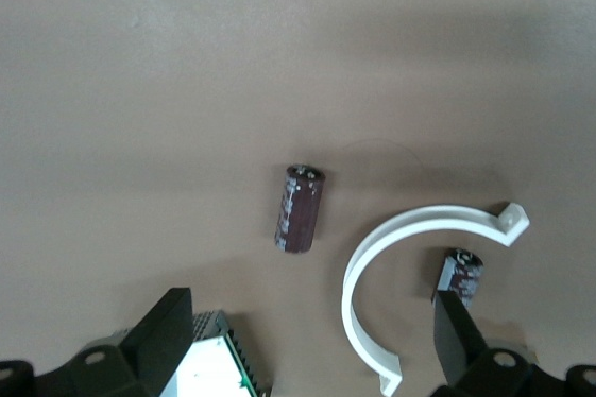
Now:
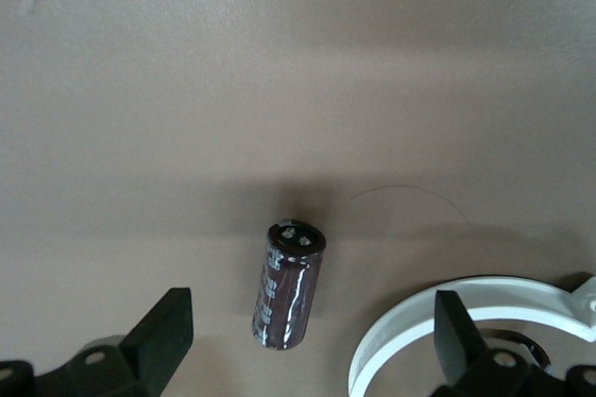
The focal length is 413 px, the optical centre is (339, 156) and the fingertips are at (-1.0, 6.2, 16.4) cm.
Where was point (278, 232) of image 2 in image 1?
[293, 170]
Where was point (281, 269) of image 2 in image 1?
[295, 192]
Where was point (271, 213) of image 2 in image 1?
[287, 160]
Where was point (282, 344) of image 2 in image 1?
[296, 249]
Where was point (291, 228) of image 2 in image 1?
[301, 168]
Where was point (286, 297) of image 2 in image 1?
[299, 213]
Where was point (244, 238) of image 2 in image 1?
[269, 179]
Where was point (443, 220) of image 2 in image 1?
[405, 163]
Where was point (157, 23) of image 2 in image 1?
[216, 32]
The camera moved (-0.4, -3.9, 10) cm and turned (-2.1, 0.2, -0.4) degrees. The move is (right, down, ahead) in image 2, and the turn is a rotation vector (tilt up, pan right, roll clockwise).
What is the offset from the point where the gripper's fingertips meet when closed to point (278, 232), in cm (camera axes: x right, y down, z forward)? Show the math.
In image 1: (293, 170)
Lens distortion: small
With the camera's turn undone = (293, 170) rotated by (2.1, -0.2, 0.4) degrees = (292, 155)
Shift in y = 155 − 232 = -77 px
Pixels from centre = 155 − 156 = -1 px
Depth = (focal length × move down − pixels from centre × move ahead) ÷ shift = (413 × (-3.9) − (-1) × 10) ÷ (-77) = (-1610.7 − (-10)) ÷ (-77) = -1600.7 ÷ (-77) = 20.8 cm
Right of the camera = (x − centre x) × depth ÷ focal length = (278 − 339) × 20.8 ÷ 413 = -3.1 cm
Down from the camera = (y − centre y) × depth ÷ focal length = (232 − 156) × 20.8 ÷ 413 = 3.8 cm
From the fingertips = (right, down, depth) − fingertips = (-3.1, 3.8, 20.8) − (-1.0, 6.2, 16.4) = (-2.1, -2.4, 4.4) cm
Between the fingers? no
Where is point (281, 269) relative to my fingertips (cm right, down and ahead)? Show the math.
In image 1: (295, 192)
Lens distortion: small
With the camera's turn undone = (295, 192) rotated by (2.1, -0.2, 0.4) degrees = (293, 176)
Shift in y = 176 − 269 = -93 px
Pixels from centre = 176 − 156 = 20 px
Depth = (focal length × move down − pixels from centre × move ahead) ÷ shift = (413 × (-3.9) − 20 × 10) ÷ (-93) = (-1610.7 − 200) ÷ (-93) = -1810.7 ÷ (-93) = 19.5 cm
Right of the camera = (x − centre x) × depth ÷ focal length = (281 − 339) × 19.5 ÷ 413 = -2.7 cm
Down from the camera = (y − centre y) × depth ÷ focal length = (269 − 156) × 19.5 ÷ 413 = 5.3 cm
From the fingertips = (right, down, depth) − fingertips = (-2.7, 5.3, 19.5) − (-1.0, 6.2, 16.4) = (-1.7, -0.9, 3.1) cm
Between the fingers? no
